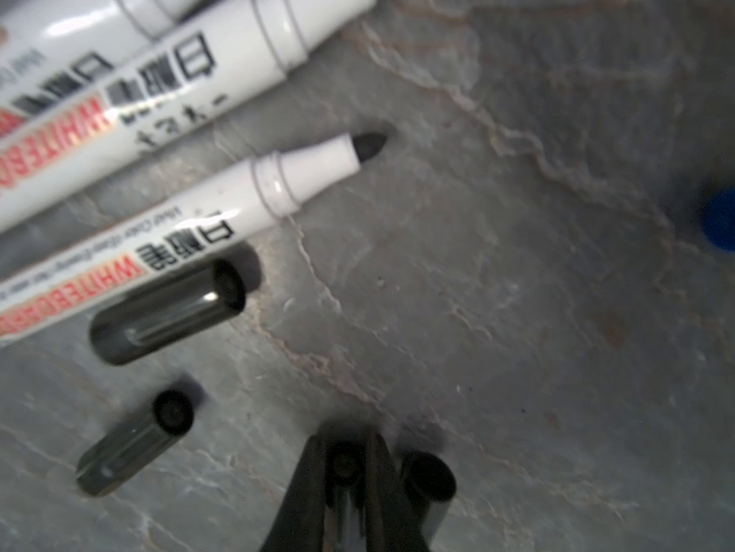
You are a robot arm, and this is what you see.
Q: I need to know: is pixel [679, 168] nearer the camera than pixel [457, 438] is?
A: Yes.
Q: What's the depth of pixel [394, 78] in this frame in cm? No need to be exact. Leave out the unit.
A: 6
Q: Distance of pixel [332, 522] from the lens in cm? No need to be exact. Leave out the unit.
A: 9
